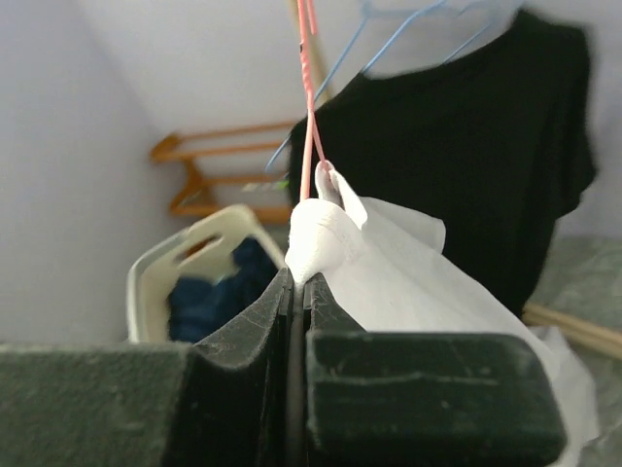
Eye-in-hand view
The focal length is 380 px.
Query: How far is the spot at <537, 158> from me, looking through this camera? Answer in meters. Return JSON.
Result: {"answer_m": 0.473}
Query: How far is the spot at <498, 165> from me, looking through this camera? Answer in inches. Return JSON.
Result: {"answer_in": 18.4}
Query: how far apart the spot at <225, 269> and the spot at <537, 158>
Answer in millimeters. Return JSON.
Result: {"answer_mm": 647}
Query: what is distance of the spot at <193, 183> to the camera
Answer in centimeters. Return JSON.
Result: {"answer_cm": 104.0}
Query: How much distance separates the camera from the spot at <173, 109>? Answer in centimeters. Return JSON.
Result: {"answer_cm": 93.0}
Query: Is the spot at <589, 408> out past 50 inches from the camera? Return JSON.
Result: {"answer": false}
